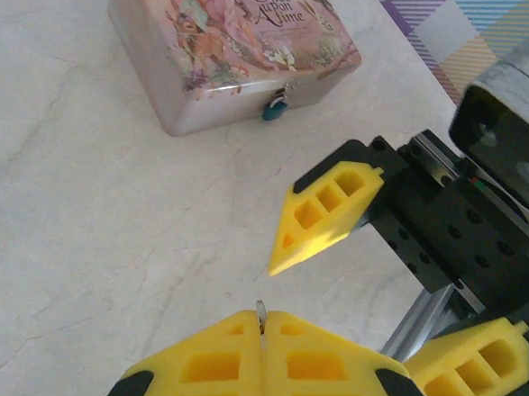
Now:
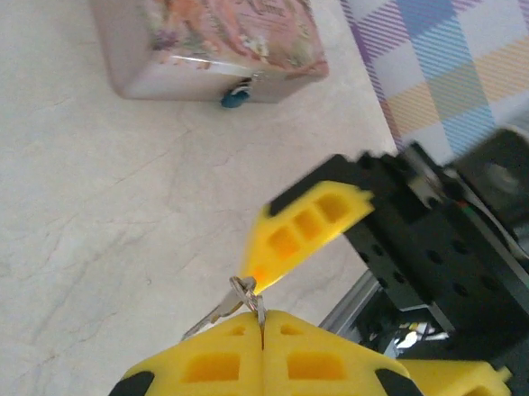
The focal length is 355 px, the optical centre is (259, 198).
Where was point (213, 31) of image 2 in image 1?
[237, 57]
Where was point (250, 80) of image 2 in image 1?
[283, 90]
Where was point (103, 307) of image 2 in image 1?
[193, 323]
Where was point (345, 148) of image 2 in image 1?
[398, 128]
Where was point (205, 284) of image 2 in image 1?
[281, 290]
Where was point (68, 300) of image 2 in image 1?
[163, 321]
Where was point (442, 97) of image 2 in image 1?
[503, 45]
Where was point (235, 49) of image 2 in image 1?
[262, 66]
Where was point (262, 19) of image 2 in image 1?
[282, 30]
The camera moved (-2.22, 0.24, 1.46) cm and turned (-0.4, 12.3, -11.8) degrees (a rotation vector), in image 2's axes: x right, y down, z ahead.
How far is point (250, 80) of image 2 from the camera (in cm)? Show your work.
Match in image 1: (283, 90)
Lens distortion: small
Corrected for the turn = (283, 90) rotated by (0.4, -12.3, 11.8) degrees = (229, 86)
Disparity in x = 229 - 250 = -21 px
Pixels from centre = 229 - 259 = -30 px
Depth = (focal length × move right - pixels from centre × move ahead) / disparity = (355 × (-2.22) - (-30) × 1.46) / (-21) = (-788.1 - (-43.8)) / (-21) = -744.3 / (-21) = 35.4 cm
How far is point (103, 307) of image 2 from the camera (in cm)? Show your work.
Match in image 1: (193, 323)
Lens distortion: small
Corrected for the turn = (193, 323) rotated by (0.4, -12.3, 11.8) degrees = (84, 304)
Disparity in x = 84 - 103 = -19 px
Pixels from centre = 84 - 259 = -175 px
Depth = (focal length × move right - pixels from centre × move ahead) / disparity = (355 × (-2.22) - (-175) × 1.46) / (-19) = (-788.1 - (-255.5)) / (-19) = -532.6 / (-19) = 28.0 cm
